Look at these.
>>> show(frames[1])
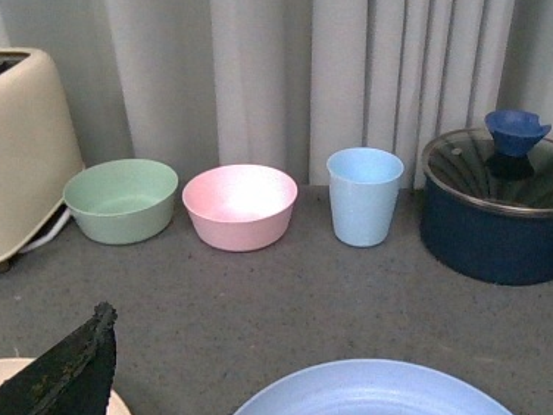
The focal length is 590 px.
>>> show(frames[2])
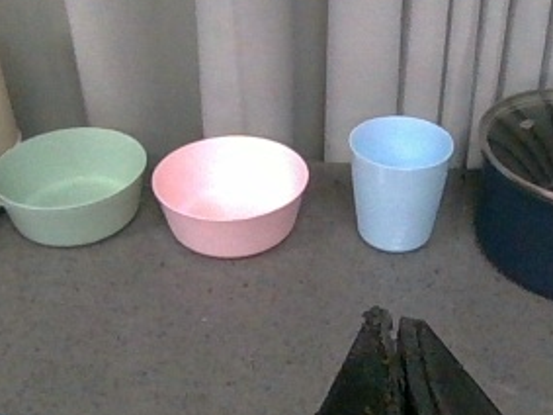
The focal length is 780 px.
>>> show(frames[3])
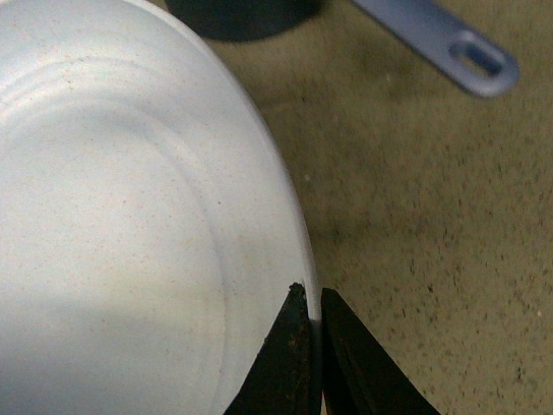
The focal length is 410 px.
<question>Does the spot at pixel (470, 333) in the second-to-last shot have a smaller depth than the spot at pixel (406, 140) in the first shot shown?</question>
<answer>Yes.</answer>
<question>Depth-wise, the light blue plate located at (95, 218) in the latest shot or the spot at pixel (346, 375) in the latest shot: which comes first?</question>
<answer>The spot at pixel (346, 375) in the latest shot.</answer>
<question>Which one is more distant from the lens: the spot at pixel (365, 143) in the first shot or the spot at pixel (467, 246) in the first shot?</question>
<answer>The spot at pixel (365, 143) in the first shot.</answer>
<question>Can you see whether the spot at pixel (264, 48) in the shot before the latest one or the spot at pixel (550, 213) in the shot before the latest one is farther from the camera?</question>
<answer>The spot at pixel (264, 48) in the shot before the latest one.</answer>
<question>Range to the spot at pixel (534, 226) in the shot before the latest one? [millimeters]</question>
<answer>~508 mm.</answer>
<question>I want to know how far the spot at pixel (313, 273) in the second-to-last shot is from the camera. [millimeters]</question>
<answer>~560 mm.</answer>
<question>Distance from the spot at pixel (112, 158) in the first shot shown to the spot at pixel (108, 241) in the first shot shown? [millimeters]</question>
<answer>~192 mm.</answer>
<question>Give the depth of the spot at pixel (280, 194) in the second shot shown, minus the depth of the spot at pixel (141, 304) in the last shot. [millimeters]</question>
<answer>478 mm.</answer>
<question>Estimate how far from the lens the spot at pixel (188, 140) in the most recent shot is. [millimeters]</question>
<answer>~131 mm.</answer>
